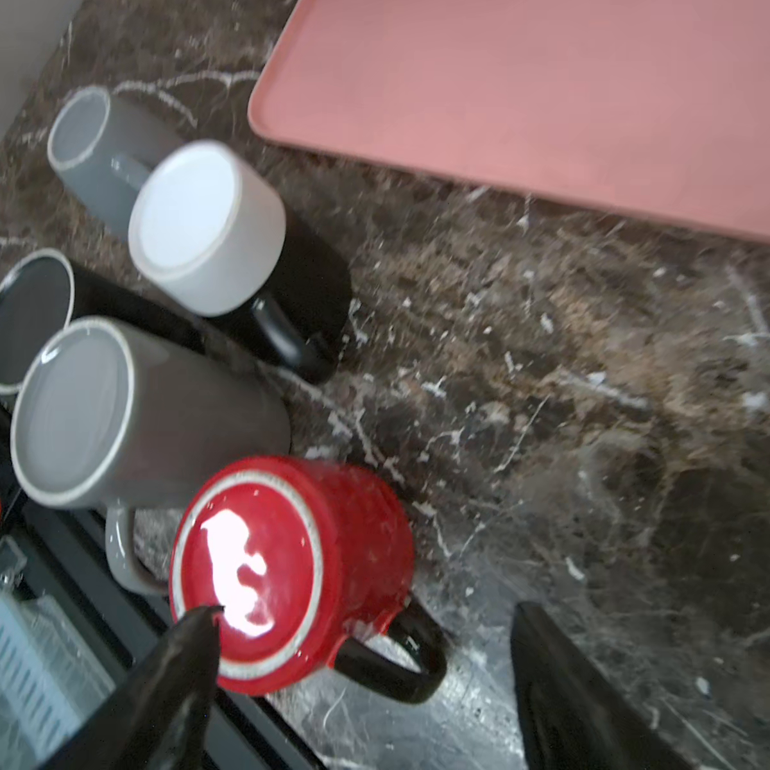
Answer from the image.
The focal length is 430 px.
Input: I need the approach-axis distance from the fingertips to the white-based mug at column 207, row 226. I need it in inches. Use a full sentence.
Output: The forward distance from the fingertips along the gripper's pointing direction to the white-based mug at column 207, row 226 is 5.6 in.
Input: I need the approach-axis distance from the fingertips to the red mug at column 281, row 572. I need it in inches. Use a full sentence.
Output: The forward distance from the fingertips along the gripper's pointing direction to the red mug at column 281, row 572 is 2.0 in.
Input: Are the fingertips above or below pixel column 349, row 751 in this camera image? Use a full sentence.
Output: The fingertips appear above pixel column 349, row 751 in the camera image.
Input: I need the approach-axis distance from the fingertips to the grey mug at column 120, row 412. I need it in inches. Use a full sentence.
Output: The forward distance from the fingertips along the gripper's pointing direction to the grey mug at column 120, row 412 is 3.4 in.
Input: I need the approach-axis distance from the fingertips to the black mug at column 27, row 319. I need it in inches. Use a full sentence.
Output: The forward distance from the fingertips along the gripper's pointing direction to the black mug at column 27, row 319 is 6.8 in.
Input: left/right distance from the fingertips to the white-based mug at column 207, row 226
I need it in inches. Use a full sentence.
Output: The arm's lateral step to align the jaws with the white-based mug at column 207, row 226 is 2.7 in left.
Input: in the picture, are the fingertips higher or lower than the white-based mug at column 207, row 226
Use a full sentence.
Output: The fingertips are lower in the picture.
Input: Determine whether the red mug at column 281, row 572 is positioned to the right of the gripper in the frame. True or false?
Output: False.
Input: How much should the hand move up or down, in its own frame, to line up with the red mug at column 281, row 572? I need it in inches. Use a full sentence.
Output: In the gripper frame, the vertical correction needed to align with the red mug at column 281, row 572 is 1.7 in down.
